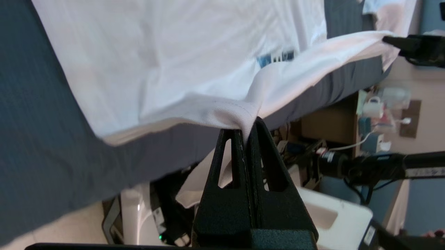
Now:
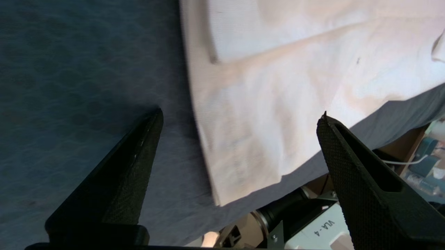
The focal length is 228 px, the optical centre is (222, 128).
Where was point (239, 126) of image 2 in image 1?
[81, 67]
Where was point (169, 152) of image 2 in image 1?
[33, 85]
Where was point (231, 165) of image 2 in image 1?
[85, 95]
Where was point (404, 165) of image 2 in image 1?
[354, 146]
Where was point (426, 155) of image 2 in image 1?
[369, 133]
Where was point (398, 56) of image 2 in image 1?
[229, 31]
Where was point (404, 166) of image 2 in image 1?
[355, 147]
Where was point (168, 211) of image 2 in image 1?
[48, 134]
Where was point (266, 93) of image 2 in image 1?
[96, 47]
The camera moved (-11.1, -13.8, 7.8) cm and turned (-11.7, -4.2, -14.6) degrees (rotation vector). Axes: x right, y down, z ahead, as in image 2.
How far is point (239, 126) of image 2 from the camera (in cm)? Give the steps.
Same point in image 1: (81, 67)
Lens distortion: small
With the camera's turn undone = (81, 67) rotated by (11.7, 4.2, 14.6) degrees = (118, -17)
Parallax in y = -17 - 126 = -143 px
Pixels from centre = -17 - 128 = -145 px
Depth = (focal length * move down - pixels from centre * move ahead) / parallax = (228 * (-13.8) - (-145) * 7.8) / (-143) = (-3146.4 - (-1131)) / (-143) = -2015.4 / (-143) = 14.1 cm
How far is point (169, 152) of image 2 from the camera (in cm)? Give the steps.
Same point in image 1: (33, 85)
Lens distortion: small
With the camera's turn undone = (33, 85) rotated by (11.7, 4.2, 14.6) degrees = (69, -8)
Parallax in y = -8 - 152 = -160 px
Pixels from centre = -8 - 128 = -136 px
Depth = (focal length * move down - pixels from centre * move ahead) / parallax = (228 * (-13.8) - (-136) * 7.8) / (-160) = (-3146.4 - (-1060.8)) / (-160) = -2085.6 / (-160) = 13.0 cm
